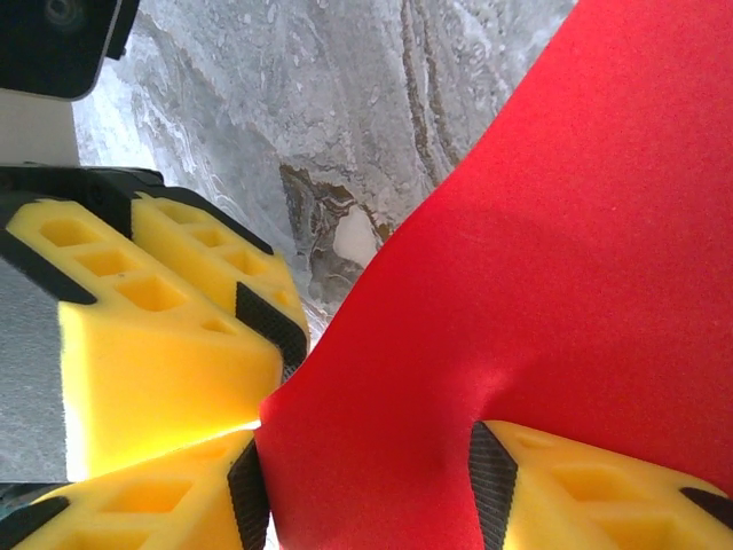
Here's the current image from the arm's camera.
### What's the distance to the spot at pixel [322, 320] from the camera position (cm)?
14.5 cm

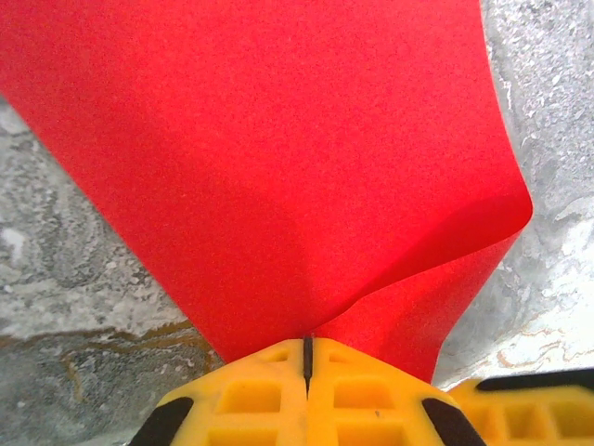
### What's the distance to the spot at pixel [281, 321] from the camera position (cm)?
8.7 cm

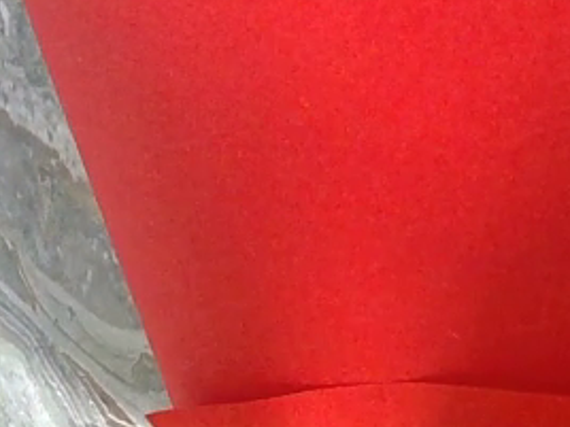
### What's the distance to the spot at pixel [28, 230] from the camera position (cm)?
15.2 cm

